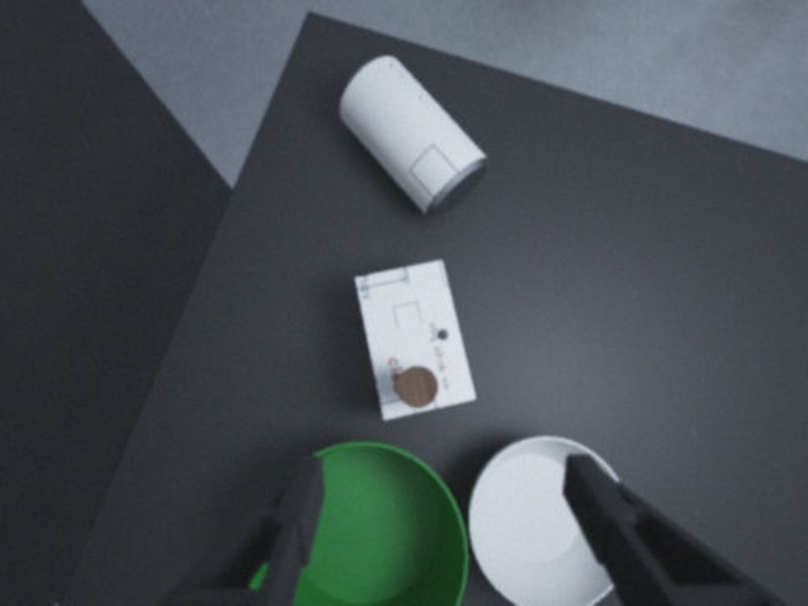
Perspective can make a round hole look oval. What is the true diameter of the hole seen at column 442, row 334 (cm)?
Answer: about 0.9 centimeters
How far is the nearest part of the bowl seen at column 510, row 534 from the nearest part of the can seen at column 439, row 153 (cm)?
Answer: about 18.7 centimeters
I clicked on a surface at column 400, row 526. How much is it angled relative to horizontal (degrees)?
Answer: about 0 degrees
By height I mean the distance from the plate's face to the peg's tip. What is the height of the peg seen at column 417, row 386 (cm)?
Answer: about 4.7 centimeters
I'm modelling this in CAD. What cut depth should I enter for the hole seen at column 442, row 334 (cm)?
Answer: about 1.7 centimeters
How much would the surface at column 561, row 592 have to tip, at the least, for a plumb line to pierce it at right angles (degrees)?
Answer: about 70 degrees
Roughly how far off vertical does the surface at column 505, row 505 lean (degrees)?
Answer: about 90 degrees
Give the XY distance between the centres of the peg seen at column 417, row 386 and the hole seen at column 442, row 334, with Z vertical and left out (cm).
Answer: about 4.1 centimeters
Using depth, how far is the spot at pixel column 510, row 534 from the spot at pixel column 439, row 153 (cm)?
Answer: about 29.5 centimeters
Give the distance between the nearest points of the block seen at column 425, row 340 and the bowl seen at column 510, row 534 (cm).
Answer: about 4.3 centimeters
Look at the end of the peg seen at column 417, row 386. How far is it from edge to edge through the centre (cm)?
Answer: about 2.5 centimeters
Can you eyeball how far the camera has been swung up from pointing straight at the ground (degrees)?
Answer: about 11 degrees
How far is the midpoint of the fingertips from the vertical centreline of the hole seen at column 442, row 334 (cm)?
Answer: about 6.1 centimeters
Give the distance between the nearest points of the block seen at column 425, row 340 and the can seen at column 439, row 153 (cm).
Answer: about 4.8 centimeters
